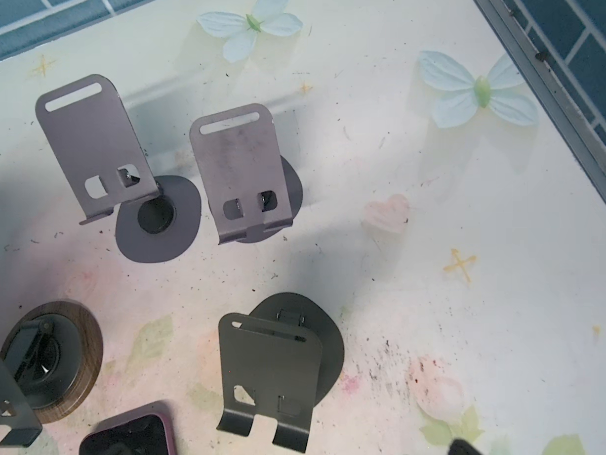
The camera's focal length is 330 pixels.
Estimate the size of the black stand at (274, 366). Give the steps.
Actual size ≈ 9.2 cm
Opposite edges: (261, 415), (294, 293)
Apparent size = sqrt((294 - 261)^2 + (415 - 293)^2) = 126 px
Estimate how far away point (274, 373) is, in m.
0.196
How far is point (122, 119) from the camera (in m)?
0.233
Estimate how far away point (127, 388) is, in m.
0.272
